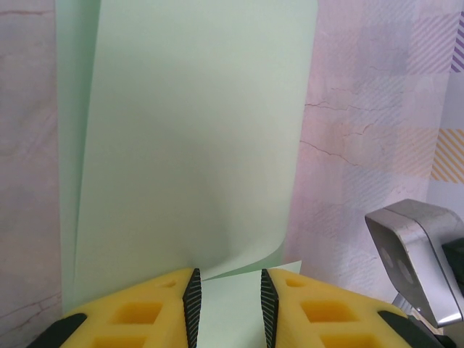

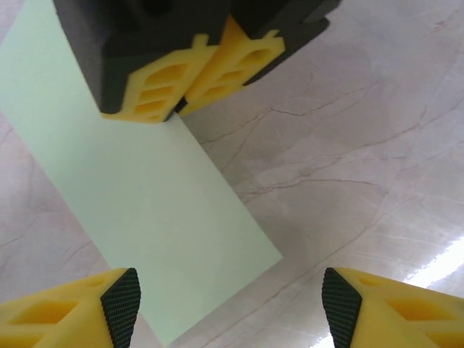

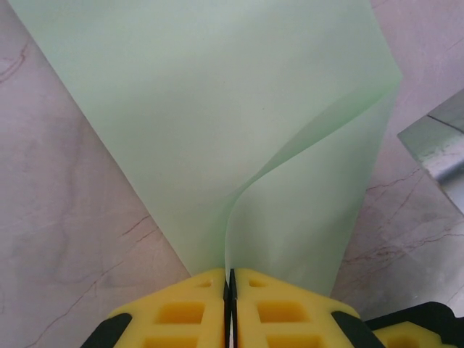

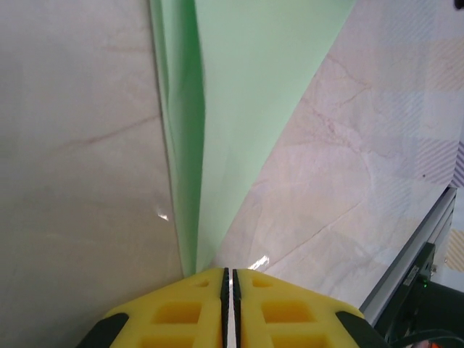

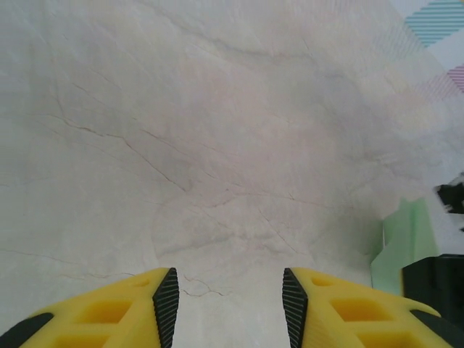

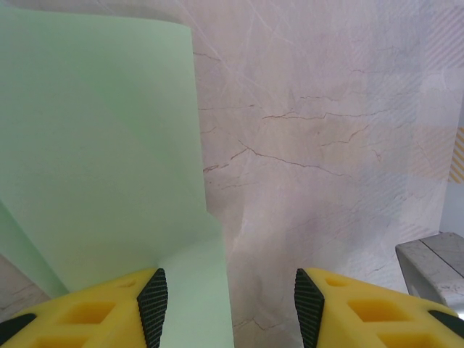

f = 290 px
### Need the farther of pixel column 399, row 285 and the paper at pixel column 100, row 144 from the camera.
pixel column 399, row 285

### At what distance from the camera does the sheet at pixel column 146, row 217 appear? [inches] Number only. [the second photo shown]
5.7

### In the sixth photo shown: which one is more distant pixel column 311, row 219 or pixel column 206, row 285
pixel column 311, row 219

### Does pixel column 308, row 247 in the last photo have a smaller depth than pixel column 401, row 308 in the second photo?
no

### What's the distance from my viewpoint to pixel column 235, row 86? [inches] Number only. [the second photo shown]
4.1

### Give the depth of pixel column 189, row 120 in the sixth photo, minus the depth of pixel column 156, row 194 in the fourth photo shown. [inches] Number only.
1.1

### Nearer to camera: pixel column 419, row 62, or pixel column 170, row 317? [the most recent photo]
pixel column 170, row 317

